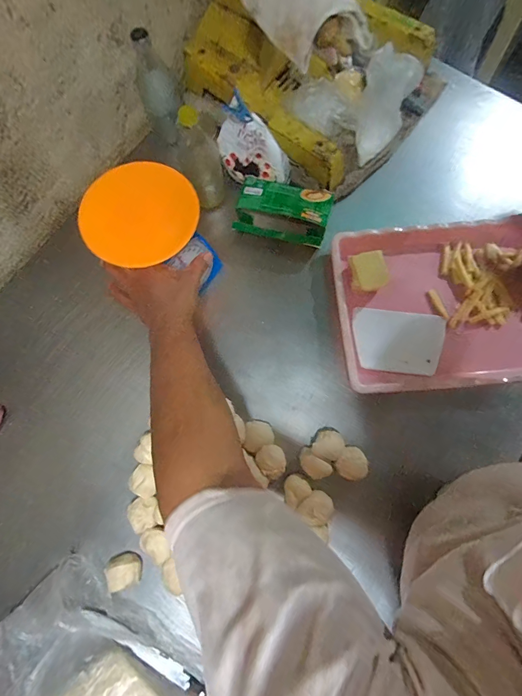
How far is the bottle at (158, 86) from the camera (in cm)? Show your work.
Edge pixels: (143, 28), (172, 146)
Physical size ≈ 21.2 cm
Apparent size = √((172 - 143)² + (146 - 28)²) = 122 px
Focal length ≈ 340 px
Depth = focal length · physical size / apparent size = 340 · 21.2 / 122 = 59.1 cm
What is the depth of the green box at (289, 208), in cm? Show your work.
Edge pixels: (237, 202), (327, 221)
Physical size ≈ 16.4 cm
Apparent size = √((327 - 237)² + (221 - 202)²) = 92 px
Depth = focal length · physical size / apparent size = 340 · 16.4 / 92 = 60.6 cm
